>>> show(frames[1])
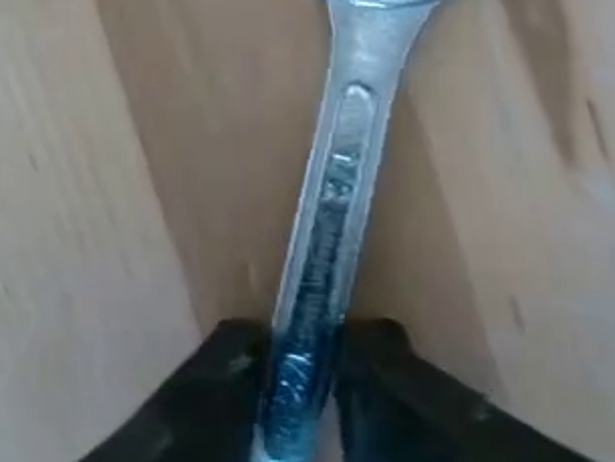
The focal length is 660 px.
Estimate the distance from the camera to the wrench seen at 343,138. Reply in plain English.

I'd estimate 8.8 cm.

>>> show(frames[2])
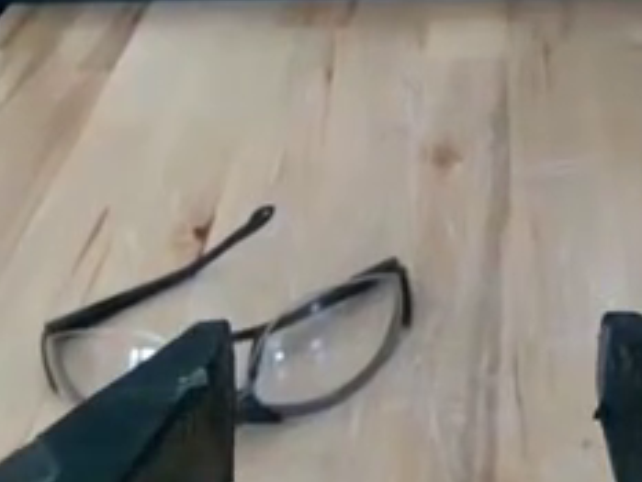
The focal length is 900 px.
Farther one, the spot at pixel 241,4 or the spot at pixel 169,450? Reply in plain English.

The spot at pixel 241,4 is farther.

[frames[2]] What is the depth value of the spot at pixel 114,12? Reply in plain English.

Roughly 55.3 cm.

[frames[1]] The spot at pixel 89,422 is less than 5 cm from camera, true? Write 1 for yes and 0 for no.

0

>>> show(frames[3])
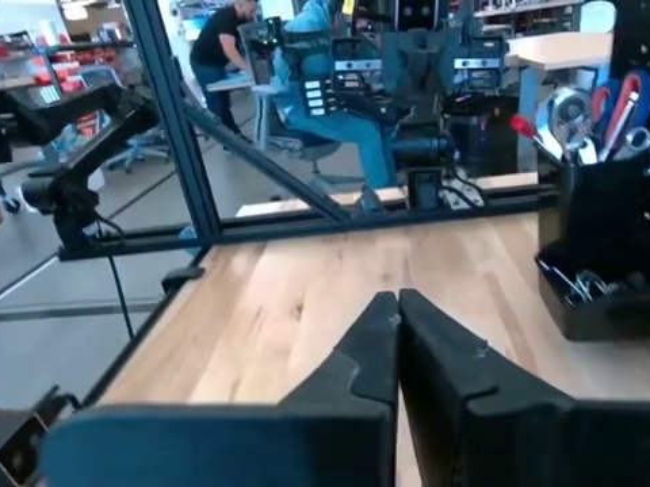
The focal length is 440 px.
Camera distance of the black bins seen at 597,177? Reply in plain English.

About 38.8 cm.

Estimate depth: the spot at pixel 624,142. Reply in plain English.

Maybe 38.8 cm.

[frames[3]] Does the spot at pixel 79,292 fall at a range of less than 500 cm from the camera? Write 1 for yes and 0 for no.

1

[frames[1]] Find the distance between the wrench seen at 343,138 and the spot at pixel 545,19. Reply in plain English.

Roughly 2.8 cm in a straight line.

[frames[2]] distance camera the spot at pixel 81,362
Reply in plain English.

Roughly 35.4 cm from the viewpoint.

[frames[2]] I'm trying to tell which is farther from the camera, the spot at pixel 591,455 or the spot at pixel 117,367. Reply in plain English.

The spot at pixel 117,367 is deeper.

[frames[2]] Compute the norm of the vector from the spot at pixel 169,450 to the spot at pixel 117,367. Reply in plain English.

Roughly 28.3 cm in a straight line.

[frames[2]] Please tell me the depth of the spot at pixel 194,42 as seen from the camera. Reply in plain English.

Estimated at 51.6 cm.

